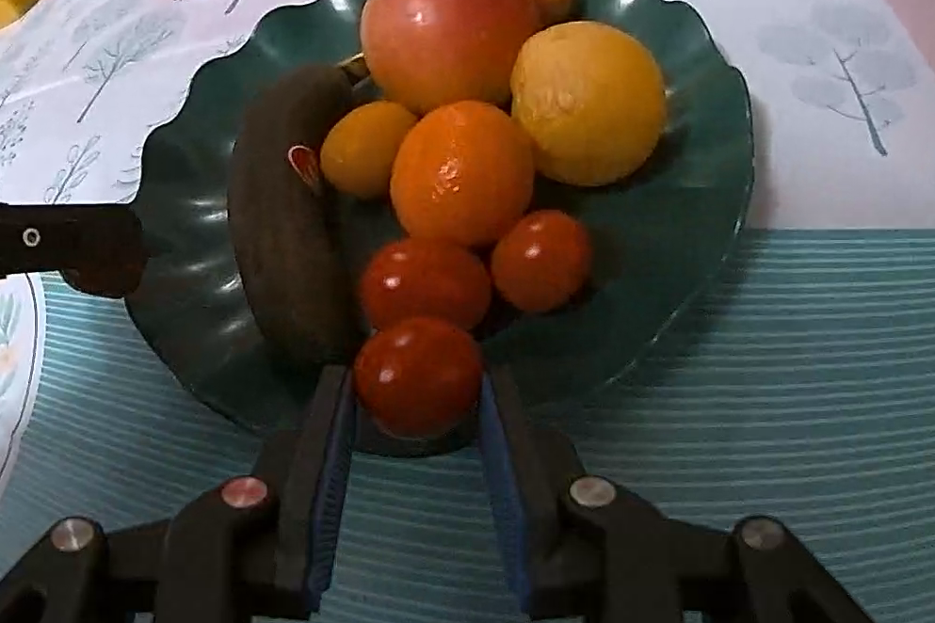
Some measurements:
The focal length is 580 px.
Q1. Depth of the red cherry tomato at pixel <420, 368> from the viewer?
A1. 4.4 inches

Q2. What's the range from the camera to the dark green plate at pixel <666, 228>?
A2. 6.3 inches

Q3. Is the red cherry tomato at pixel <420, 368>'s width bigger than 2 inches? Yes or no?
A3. no

